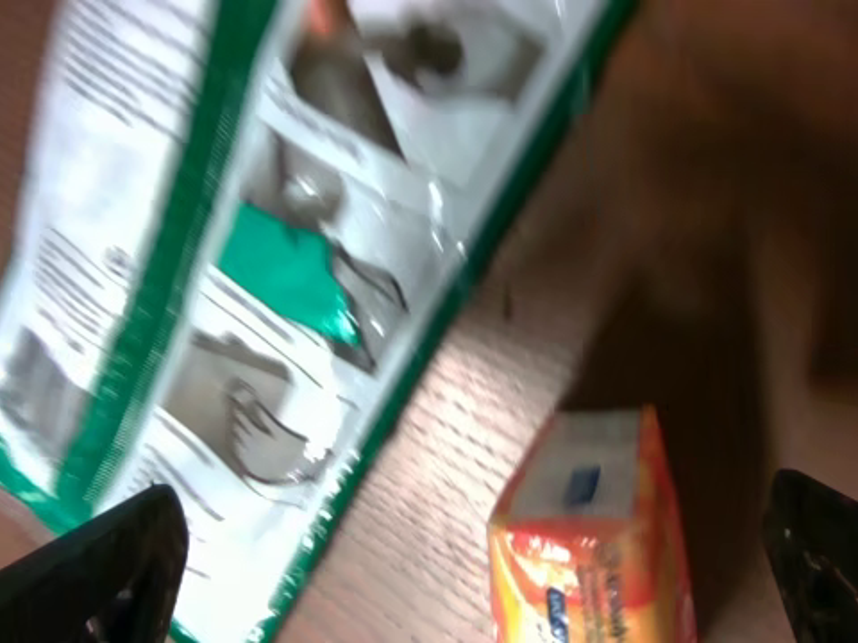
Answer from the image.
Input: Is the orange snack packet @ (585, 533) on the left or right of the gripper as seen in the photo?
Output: Confirmed: right.
